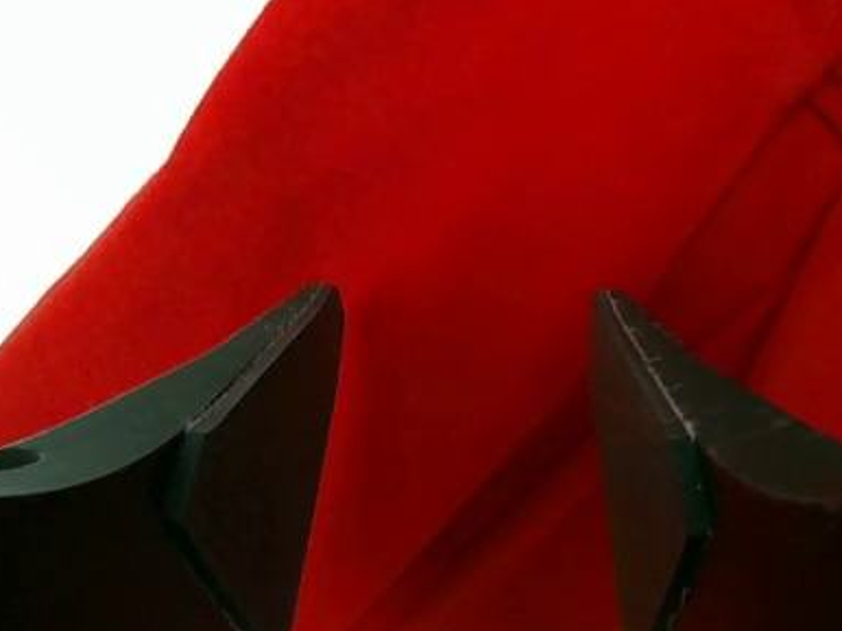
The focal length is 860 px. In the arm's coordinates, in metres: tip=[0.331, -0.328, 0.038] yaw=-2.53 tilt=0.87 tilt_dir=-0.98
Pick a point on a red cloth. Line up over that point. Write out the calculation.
Red cloth: pixel (766, 7)
Spot straight below the gripper: (462, 296)
Error right in the image ≈ 0.057 m
Error up in the image ≈ 0.055 m
Image right, in the arm's axes = (cos(yaw), sin(yaw)) = (cos(-2.53), sin(-2.53)) = (-0.819, -0.574)
Image up, in the arm's axes = (-sin(yaw), cos(yaw)) = (0.574, -0.819)
Move = error right · image right + error up · image up = 0.057 · (-0.819, -0.574) + 0.055 · (0.574, -0.819) = (-0.015, -0.078) m
New position = tip + move = (0.331, -0.328) + (-0.015, -0.078) = (0.316, -0.406) m
Length of the move = √((-0.015)² + (-0.078)²) = 0.079 m
Lined up before moving (within 0.02 m)? 0.079 ≥ 0.02, so no
